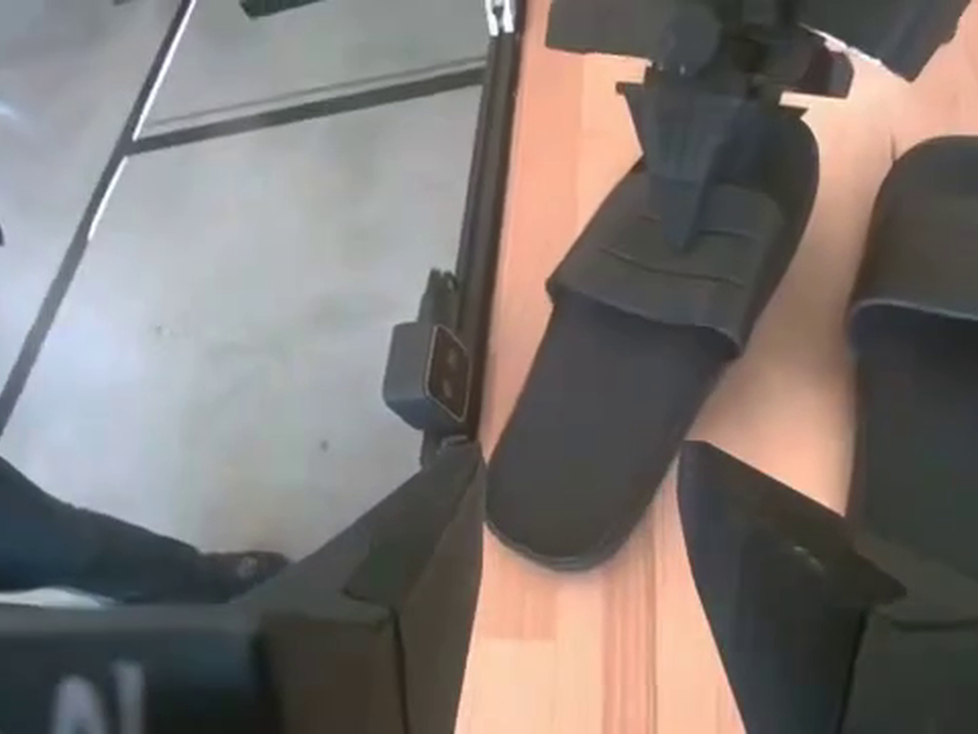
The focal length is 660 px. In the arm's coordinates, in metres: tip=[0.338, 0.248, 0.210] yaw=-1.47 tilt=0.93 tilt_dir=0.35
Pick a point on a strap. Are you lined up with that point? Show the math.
Strap: pixel (972, 257)
Where the gripper would land if lowered vertically: (714, 649)
Error right in the picture ~ 0.130 m
Error up in the picture ~ 0.139 m
Picture right, in the arm's axes = (cos(yaw), sin(yaw)) = (cos(-1.47), sin(-1.47)) = (0.101, -0.995)
Picture up, in the arm's axes = (-sin(yaw), cos(yaw)) = (0.995, 0.101)
Move = error right * picture right + error up * picture up = 0.130 * (0.101, -0.995) + 0.139 * (0.995, 0.101) = (0.151, -0.115) m
New position = tip + move = (0.338, 0.248) + (0.151, -0.115) = (0.489, 0.133) m
Length of the move = sqrt(0.151**2 + (-0.115)**2) = 0.190 m
Lined up (within 0.02 m)? 0.190 >= 0.02, so no
